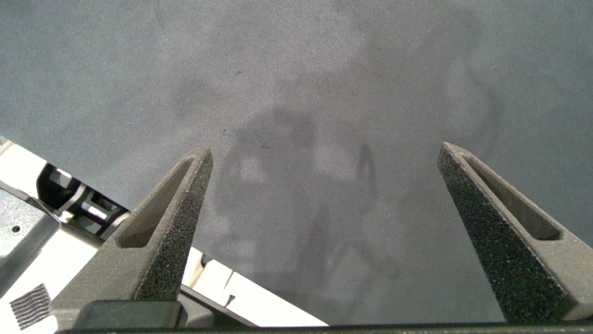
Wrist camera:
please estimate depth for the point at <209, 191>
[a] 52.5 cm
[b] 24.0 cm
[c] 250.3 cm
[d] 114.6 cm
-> b
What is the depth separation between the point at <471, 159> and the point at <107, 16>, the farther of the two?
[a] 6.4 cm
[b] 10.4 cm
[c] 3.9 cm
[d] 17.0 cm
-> b
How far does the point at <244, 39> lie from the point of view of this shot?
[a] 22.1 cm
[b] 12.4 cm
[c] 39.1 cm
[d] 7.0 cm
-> a
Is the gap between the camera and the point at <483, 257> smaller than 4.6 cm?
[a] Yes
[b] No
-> b
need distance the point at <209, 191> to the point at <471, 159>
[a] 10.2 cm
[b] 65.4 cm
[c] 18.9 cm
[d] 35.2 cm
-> c
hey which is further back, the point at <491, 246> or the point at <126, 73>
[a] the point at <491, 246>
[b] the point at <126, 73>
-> b
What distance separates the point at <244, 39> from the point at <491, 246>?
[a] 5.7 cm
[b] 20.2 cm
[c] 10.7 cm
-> b
